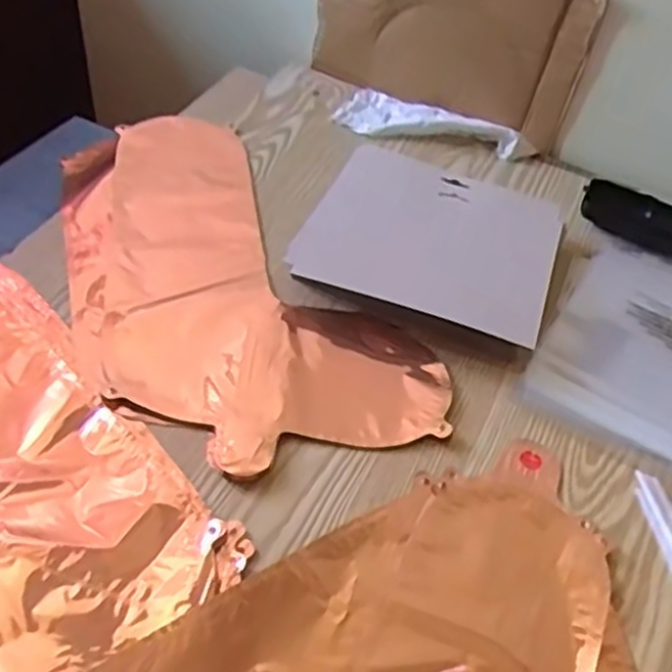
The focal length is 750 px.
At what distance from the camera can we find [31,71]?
3.906ft

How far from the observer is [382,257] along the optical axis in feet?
1.96

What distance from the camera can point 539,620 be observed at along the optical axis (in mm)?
435

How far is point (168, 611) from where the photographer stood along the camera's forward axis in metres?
0.41

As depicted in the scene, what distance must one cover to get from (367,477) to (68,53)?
3.382 ft

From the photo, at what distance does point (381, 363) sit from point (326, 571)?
0.18 metres

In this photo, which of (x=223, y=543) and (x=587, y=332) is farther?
(x=587, y=332)

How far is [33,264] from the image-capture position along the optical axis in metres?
0.61

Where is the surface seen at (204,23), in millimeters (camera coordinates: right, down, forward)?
(-212, -501, 1211)

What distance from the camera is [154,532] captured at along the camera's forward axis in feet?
1.46

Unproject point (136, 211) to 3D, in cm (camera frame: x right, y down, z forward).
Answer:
(-17.8, -11.1, 66.4)

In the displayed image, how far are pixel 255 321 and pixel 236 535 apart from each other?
0.18 m

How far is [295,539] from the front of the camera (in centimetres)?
46.2

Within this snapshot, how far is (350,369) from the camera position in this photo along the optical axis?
55.8 centimetres

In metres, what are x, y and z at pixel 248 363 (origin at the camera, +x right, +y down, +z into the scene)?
(-0.065, 0.021, 0.546)

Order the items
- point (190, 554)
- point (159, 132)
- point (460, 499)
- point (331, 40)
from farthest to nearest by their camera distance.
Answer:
point (331, 40)
point (159, 132)
point (460, 499)
point (190, 554)

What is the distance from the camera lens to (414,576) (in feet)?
1.48

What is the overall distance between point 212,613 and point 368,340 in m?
0.25

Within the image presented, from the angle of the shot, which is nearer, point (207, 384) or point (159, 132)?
point (207, 384)

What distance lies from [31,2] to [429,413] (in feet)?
3.12

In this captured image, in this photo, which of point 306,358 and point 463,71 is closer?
point 306,358

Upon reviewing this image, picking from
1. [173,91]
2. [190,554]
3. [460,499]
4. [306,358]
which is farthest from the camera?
[173,91]

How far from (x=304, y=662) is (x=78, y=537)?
0.504 ft
